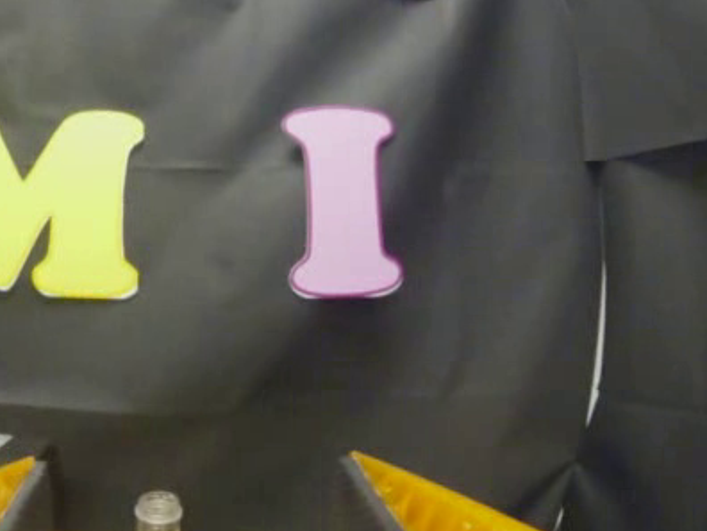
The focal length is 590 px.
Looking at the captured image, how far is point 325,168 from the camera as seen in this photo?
811 mm

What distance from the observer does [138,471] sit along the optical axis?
714 millimetres

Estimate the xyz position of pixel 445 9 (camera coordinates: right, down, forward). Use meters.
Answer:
(0.184, -0.477, 0.881)

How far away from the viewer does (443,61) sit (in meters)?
0.86

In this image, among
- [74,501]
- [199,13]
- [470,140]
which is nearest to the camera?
[74,501]

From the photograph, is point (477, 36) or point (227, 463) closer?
point (227, 463)

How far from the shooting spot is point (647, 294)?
81.1cm

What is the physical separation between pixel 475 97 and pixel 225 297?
0.54 metres

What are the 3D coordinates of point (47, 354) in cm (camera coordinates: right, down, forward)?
(-40.8, 14.4, 69.1)

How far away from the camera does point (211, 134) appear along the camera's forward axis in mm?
774

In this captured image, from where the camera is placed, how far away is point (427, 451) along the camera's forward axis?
2.744 feet

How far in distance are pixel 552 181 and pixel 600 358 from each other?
33.8 centimetres

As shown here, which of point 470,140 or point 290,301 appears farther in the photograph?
point 470,140

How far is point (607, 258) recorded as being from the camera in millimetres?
896

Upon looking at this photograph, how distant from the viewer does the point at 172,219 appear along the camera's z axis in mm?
752

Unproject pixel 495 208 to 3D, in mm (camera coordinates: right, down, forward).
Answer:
(228, -97, 884)

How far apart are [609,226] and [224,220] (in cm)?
62.5

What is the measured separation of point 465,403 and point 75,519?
0.61 metres

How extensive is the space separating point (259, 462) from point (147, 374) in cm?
21.5

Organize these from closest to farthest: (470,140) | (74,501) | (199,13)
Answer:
(74,501) → (199,13) → (470,140)

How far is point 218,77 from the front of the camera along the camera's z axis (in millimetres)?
783

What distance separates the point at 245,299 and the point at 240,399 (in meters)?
0.16
